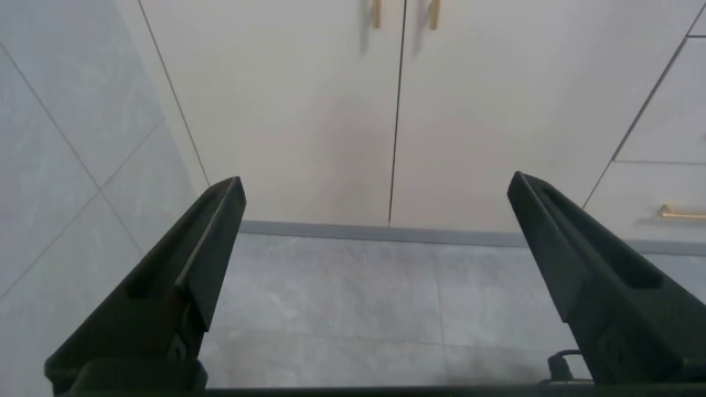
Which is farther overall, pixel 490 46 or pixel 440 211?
pixel 440 211

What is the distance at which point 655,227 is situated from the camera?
2.605 feet

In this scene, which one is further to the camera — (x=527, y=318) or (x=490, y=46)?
(x=527, y=318)

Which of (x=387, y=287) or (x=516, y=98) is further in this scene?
(x=387, y=287)

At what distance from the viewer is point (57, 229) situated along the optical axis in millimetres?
463

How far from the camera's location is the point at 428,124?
654 mm

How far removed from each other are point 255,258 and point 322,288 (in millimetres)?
213

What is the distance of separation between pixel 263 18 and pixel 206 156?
0.33 metres

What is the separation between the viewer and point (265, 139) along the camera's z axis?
0.71 meters

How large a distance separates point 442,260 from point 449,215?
0.18 metres

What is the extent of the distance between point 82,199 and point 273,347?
1.628 feet

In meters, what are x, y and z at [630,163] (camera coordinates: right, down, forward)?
(0.535, -0.072, 0.677)

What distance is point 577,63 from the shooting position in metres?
0.55

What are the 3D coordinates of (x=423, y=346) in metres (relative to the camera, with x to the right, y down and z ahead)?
(0.158, 0.326, 0.794)

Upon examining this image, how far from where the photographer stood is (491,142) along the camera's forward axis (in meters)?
0.67

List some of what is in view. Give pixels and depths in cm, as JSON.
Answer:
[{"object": "double cabinet doors", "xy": [398, 99], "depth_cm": 62.5}]

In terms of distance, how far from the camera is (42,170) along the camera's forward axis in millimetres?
436

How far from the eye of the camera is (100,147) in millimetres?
531
